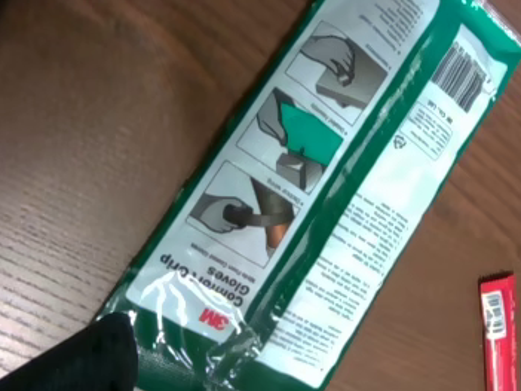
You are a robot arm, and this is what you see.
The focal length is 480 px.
**Am I, at my fingertips, closer than 49cm to the white barcode label seen at (493, 301)?**
Yep

**How much does the wrist need to advance for the fingertips to be even with the packet seen at (248, 286)? Measure in cm.**
14.0cm

**For alignment with the packet seen at (248, 286), is a left correction of the hand required?**
Yep

